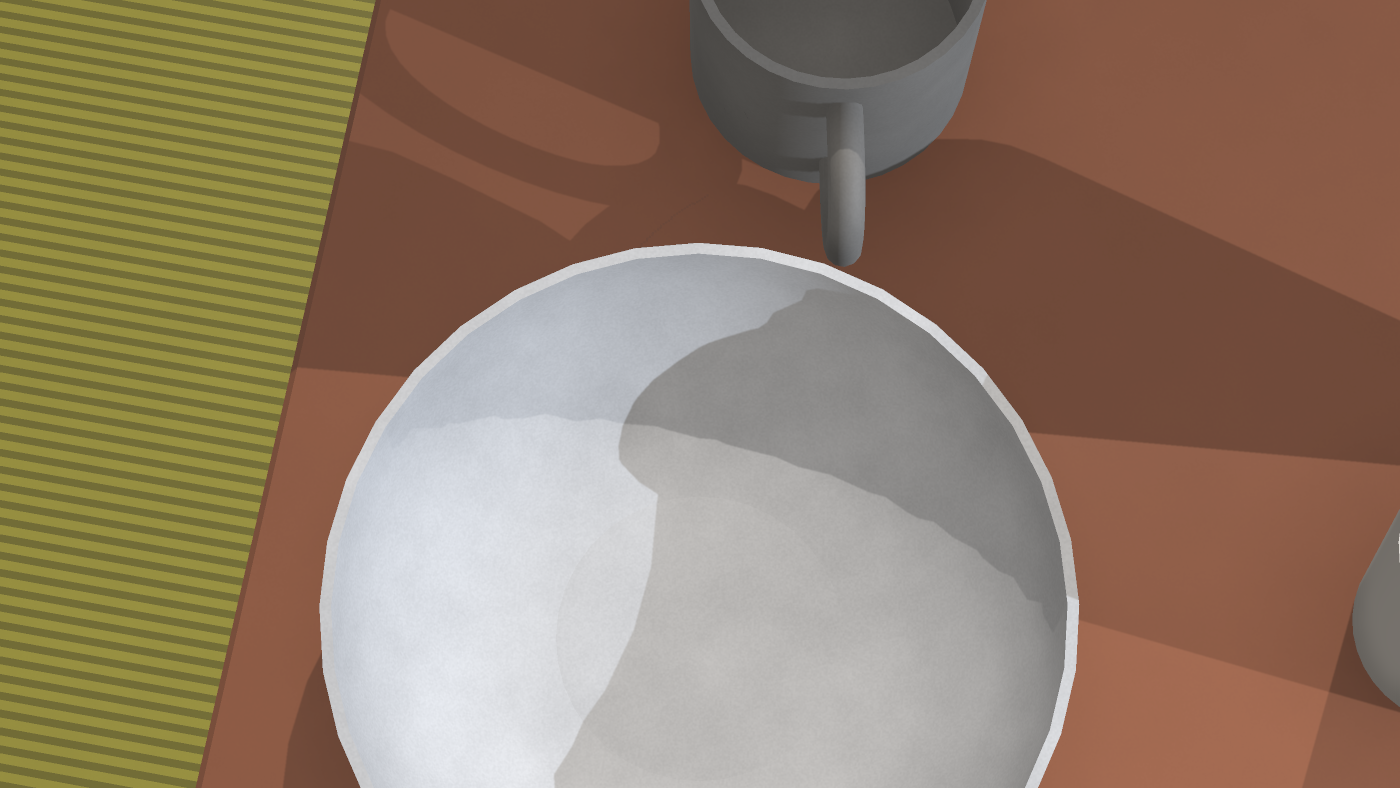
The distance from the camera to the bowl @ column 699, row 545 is 74.7 centimetres.
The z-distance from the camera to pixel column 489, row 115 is 78.3 centimetres.
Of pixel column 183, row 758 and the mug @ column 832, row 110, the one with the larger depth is pixel column 183, row 758.
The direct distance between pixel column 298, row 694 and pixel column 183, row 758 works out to 83.4 centimetres.
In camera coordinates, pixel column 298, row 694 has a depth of 74.0 centimetres.
